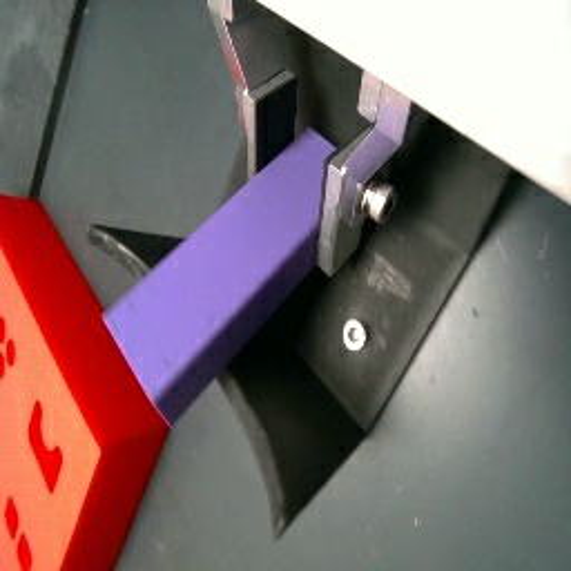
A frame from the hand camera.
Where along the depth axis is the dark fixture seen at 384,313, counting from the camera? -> 5.9 inches
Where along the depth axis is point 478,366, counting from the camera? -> 5.4 inches
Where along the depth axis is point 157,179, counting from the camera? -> 9.5 inches
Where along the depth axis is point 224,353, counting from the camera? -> 5.4 inches
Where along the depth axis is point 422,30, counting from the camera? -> 2.5 inches
